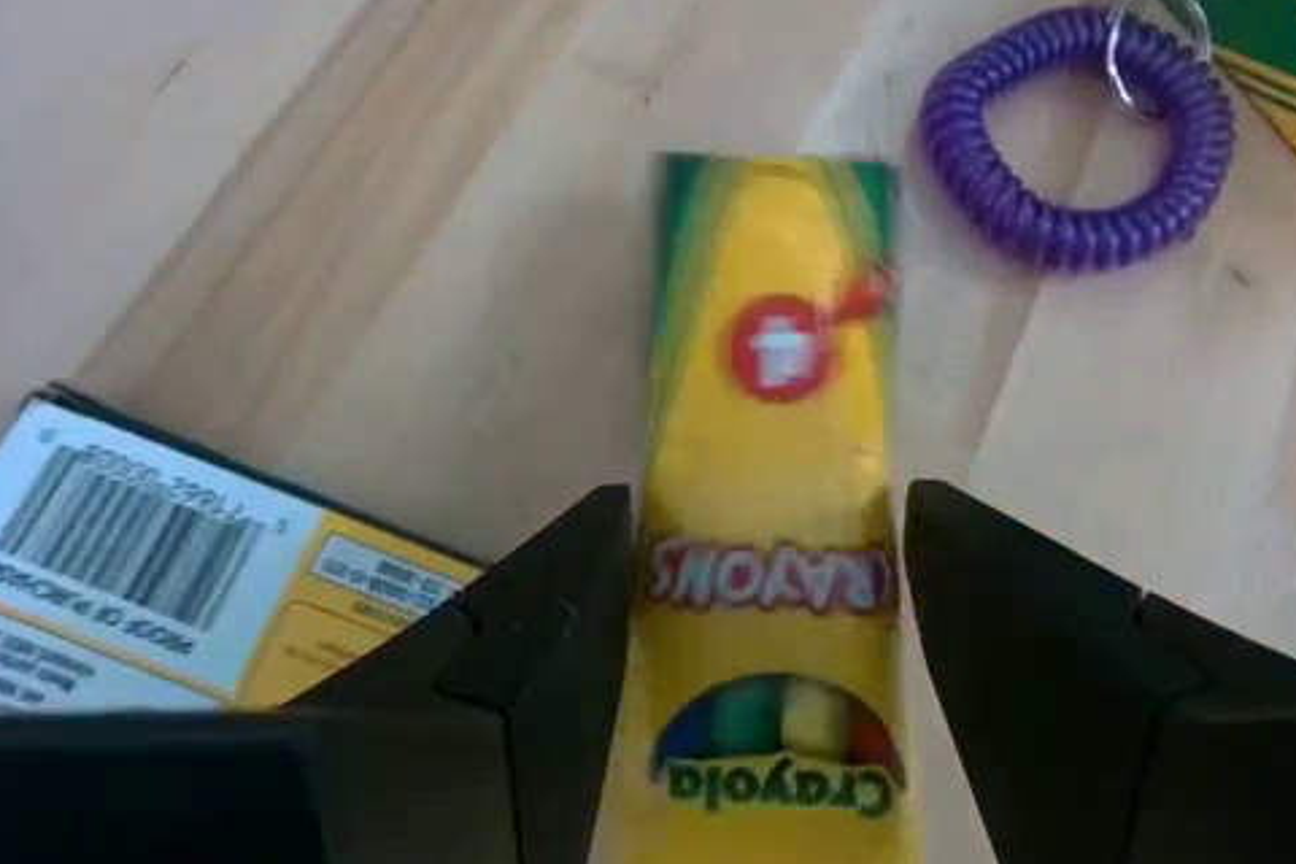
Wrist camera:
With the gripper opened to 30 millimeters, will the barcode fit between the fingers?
yes

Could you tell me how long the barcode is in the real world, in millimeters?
28 millimeters

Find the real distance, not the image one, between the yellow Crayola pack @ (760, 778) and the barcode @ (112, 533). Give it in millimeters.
84 millimeters

